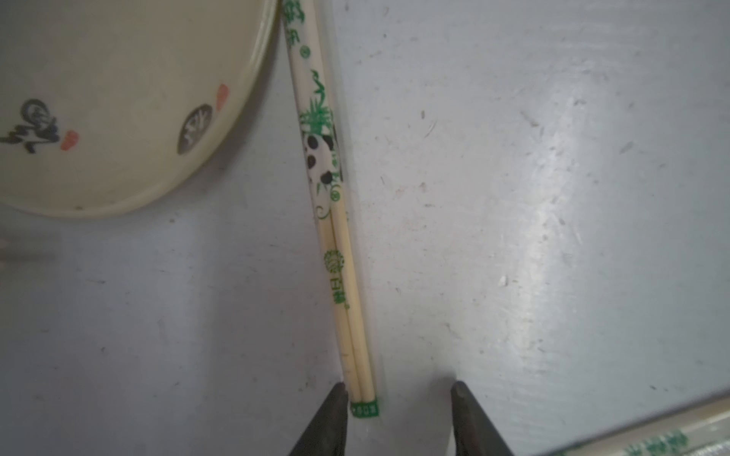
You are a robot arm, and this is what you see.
The cream plate at column 118, row 99 — how much sideways and how much up or down to line up? Answer: 9.8 cm left, 9.0 cm up.
